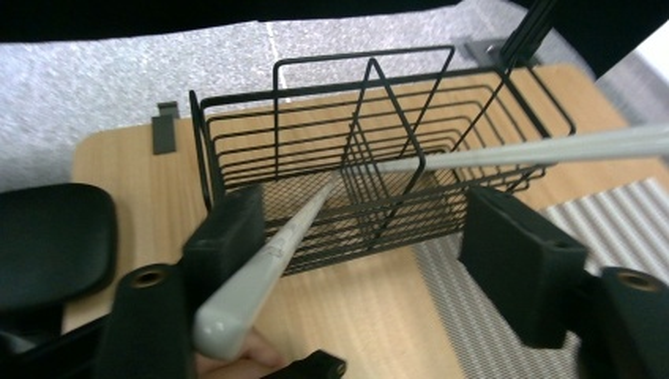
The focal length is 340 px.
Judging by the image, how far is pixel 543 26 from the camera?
123.6 cm

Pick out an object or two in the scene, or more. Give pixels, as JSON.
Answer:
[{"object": "basket", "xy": [243, 149]}]

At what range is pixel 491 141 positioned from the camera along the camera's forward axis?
0.372 meters

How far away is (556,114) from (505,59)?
3.846 feet

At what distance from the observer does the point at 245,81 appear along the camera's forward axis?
121.8cm

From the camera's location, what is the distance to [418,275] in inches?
11.34

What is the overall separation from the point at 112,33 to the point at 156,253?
38.69 inches

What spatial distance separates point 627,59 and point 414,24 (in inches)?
37.26

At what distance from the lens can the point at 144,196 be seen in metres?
0.294

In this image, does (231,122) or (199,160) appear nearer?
(199,160)

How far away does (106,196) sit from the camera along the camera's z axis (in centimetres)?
27.0

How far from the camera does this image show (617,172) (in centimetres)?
37.1

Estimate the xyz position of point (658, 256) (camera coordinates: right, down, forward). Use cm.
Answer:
(30.9, 6.5, 32.4)

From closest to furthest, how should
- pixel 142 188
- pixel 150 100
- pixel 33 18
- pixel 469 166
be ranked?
1. pixel 469 166
2. pixel 142 188
3. pixel 33 18
4. pixel 150 100

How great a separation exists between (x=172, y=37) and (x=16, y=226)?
4.125ft

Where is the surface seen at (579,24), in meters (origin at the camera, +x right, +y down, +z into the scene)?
(0.839, -0.559, 1.158)

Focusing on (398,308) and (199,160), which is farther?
(398,308)

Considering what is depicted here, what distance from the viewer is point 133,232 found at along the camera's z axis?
277 millimetres
